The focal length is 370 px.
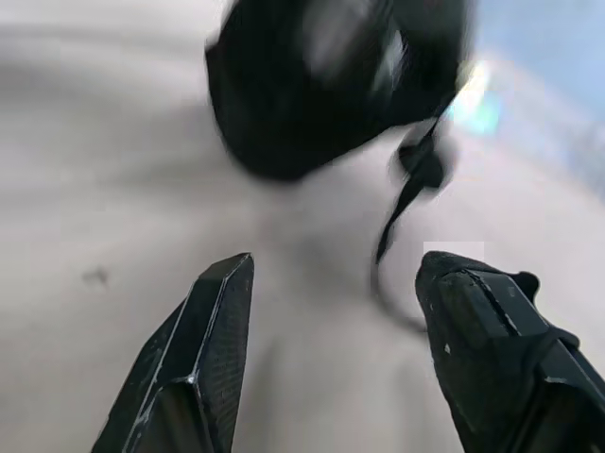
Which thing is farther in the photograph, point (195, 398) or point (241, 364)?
point (241, 364)

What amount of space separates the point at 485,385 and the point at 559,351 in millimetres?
13

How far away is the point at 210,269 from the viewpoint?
0.087 metres

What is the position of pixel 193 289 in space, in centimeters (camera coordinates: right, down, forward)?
(-2.1, 1.3, 7.6)

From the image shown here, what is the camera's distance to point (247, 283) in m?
0.101

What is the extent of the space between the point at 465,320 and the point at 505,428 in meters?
0.019

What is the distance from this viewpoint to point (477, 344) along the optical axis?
0.218 feet

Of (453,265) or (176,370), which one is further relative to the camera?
(453,265)

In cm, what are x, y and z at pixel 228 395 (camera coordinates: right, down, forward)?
(-1.3, 3.3, 7.2)

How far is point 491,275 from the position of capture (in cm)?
7.7

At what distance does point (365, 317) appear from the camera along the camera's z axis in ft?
0.505

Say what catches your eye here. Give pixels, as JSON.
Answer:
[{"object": "pouch", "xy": [283, 105]}]

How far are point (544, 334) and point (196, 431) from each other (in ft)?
0.198

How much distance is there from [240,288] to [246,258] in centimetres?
2.1

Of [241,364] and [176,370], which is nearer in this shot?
[176,370]

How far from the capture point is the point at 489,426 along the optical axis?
65 millimetres

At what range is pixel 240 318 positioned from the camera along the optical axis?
85 millimetres

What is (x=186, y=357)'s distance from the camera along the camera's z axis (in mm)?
61
